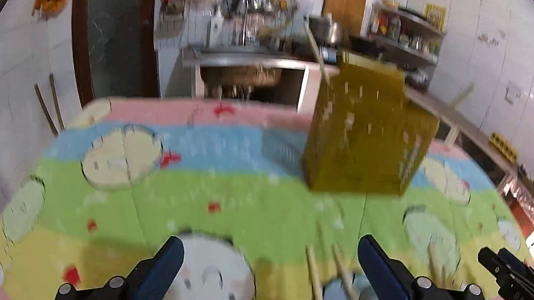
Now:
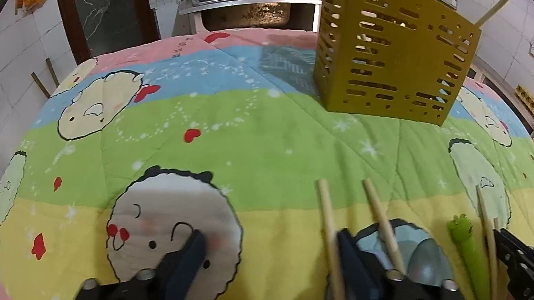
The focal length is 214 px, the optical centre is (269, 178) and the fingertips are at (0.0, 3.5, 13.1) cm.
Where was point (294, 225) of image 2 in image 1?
[288, 275]
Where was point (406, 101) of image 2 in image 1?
[372, 181]
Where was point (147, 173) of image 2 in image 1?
[181, 232]
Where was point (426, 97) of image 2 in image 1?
[388, 177]
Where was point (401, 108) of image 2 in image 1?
[367, 187]
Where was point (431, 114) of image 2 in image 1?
[392, 188]
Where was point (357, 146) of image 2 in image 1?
[331, 221]
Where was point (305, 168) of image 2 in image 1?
[295, 237]
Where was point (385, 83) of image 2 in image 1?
[357, 171]
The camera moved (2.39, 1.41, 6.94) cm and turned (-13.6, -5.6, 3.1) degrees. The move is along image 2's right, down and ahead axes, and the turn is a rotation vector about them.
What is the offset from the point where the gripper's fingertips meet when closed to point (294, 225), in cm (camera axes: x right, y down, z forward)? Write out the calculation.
In image 1: (288, 275)
Lens distortion: small
Corrected for the turn = (288, 275) rotated by (13.6, 5.6, -3.1) degrees = (311, 218)
Shift in x = 311 − 294 = 17 px
Pixels from centre = 311 − 269 = 42 px
Depth = (focal length × move right − pixels from centre × move ahead) ÷ shift = (214 × 2.39 − 42 × 6.94) ÷ 17 = (511.46 − 291.48) ÷ 17 = 219.98 ÷ 17 = 12.9 cm
Right of the camera = (x − centre x) × depth ÷ focal length = (294 − 269) × 12.9 ÷ 214 = 1.5 cm
Down from the camera = (y − centre y) × depth ÷ focal length = (225 − 178) × 12.9 ÷ 214 = 2.8 cm
From the fingertips = (right, down, depth) − fingertips = (1.5, 2.8, 12.9) − (0.0, 3.5, 13.1) = (1.5, -0.7, -0.2) cm
Between the fingers? yes
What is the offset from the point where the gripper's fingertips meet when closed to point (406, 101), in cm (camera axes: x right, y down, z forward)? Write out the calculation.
In image 1: (372, 181)
Lens distortion: too large to triangulate
Depth ≈ 16.4 cm
Right of the camera ≈ 13.1 cm
Down from the camera ≈ -7.4 cm
From the fingertips = (right, down, depth) − fingertips = (13.1, -7.4, 16.4) − (0.0, 3.5, 13.1) = (13.1, -10.9, 3.3) cm
Between the fingers? no
